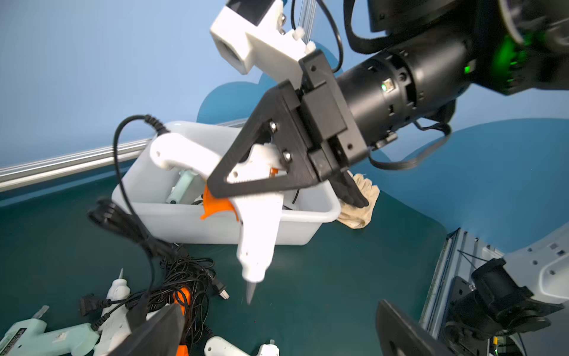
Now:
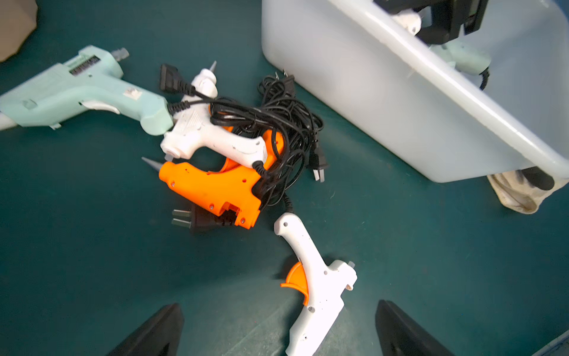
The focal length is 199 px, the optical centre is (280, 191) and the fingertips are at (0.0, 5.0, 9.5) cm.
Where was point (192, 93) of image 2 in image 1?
[109, 304]
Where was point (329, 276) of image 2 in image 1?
out of view
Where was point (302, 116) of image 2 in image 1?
[196, 265]
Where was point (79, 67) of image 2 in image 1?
[8, 345]
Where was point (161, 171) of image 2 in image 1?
out of view
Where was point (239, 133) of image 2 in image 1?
[154, 307]
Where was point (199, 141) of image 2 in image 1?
[123, 335]
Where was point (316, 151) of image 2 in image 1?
[213, 282]
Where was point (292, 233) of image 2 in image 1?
[216, 351]
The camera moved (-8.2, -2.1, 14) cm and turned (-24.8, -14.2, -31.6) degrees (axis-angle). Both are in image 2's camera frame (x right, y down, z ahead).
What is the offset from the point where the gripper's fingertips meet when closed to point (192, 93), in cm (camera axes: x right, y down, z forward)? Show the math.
In image 1: (109, 304)
Lens distortion: small, but non-square pixels can throw off triangulation
Depth by eye ≈ 19.9 cm
Right of the camera ≈ -8.8 cm
Down from the camera ≈ -9.2 cm
Offset = (right, down, depth) − fingertips = (-8.8, -9.2, 19.9) − (0.0, 5.0, 9.5) = (-8.8, -14.2, 10.4) cm
Would closing now pinch that exact spot? no
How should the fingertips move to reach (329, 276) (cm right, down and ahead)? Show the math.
In image 1: out of view, so can't triangulate
Depth by eye ≈ 20.1 cm
Right of the camera ≈ 5.0 cm
Down from the camera ≈ 8.0 cm
Offset = (right, down, depth) − fingertips = (5.0, 8.0, 20.1) − (0.0, 5.0, 9.5) = (5.0, 3.0, 10.6) cm
Would closing now pinch that exact spot? no
